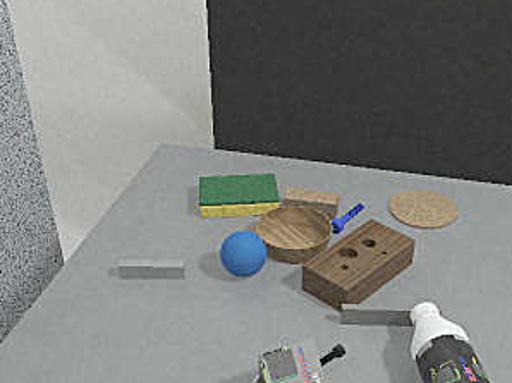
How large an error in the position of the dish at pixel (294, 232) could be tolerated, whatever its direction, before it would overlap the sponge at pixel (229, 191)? ~0.9 inches
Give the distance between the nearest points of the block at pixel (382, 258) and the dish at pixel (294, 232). ~0.8 inches
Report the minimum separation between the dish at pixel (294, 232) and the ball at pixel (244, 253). ~0.3 inches
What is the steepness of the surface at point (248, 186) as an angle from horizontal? ~0°
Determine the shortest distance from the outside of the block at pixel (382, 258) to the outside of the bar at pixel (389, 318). ~0.3 inches
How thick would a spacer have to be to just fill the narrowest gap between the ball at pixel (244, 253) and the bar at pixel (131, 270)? ~1.8 inches
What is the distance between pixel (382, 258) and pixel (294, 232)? ~5.8 inches
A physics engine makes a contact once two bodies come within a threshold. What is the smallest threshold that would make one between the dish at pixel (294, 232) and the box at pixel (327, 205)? ~0.7 inches
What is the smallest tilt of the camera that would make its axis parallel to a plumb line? ~58°
